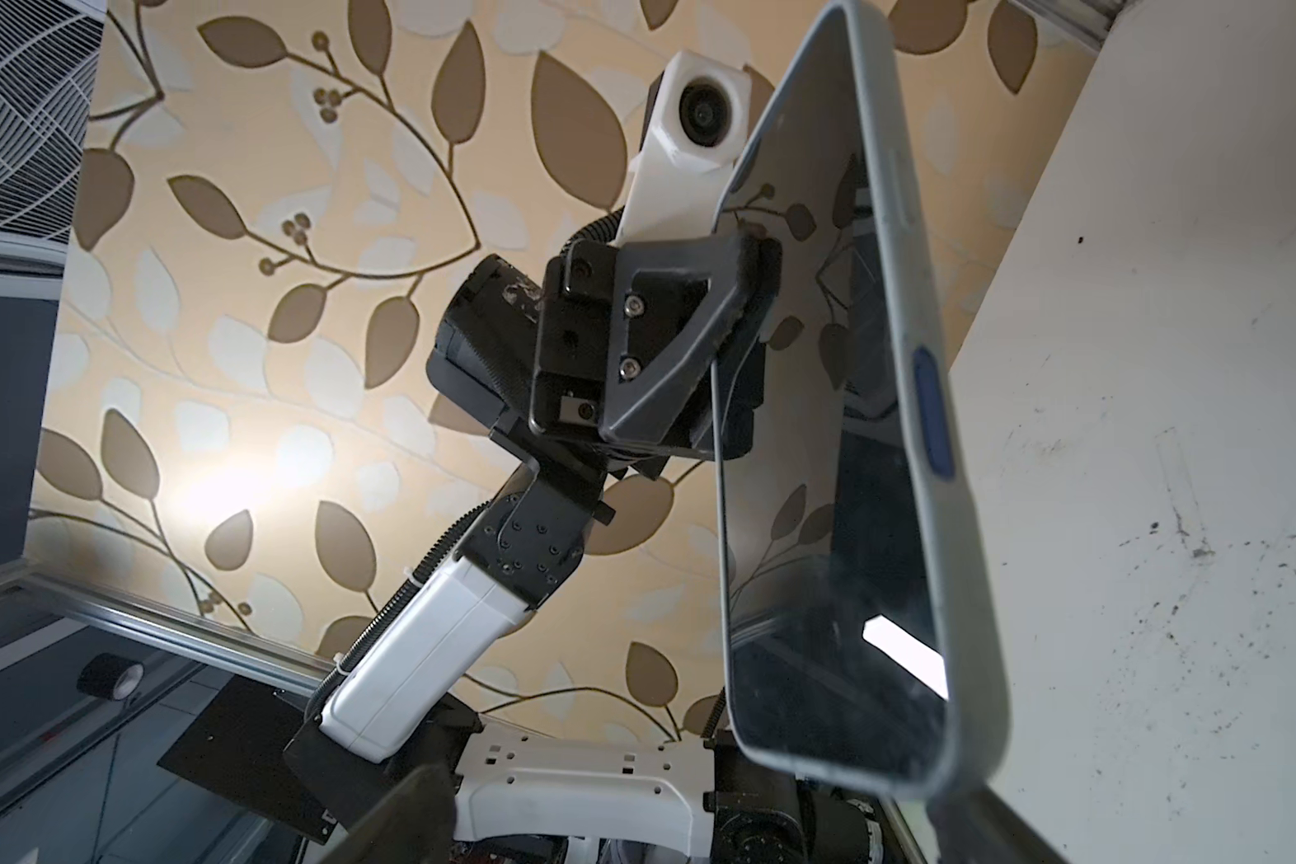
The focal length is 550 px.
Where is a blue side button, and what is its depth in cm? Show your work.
Location: (926, 368)
Edges: (921, 347), (943, 479)
Apparent span = √((943 − 921)² + (479 − 347)²) = 134 px
True span ≈ 2.1 cm
Depth = focal length × true span ÷ apparent span = 550 × 2.1 ÷ 134 = 8.6 cm
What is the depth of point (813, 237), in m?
0.124
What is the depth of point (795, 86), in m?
0.137
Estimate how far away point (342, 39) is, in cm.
55.8
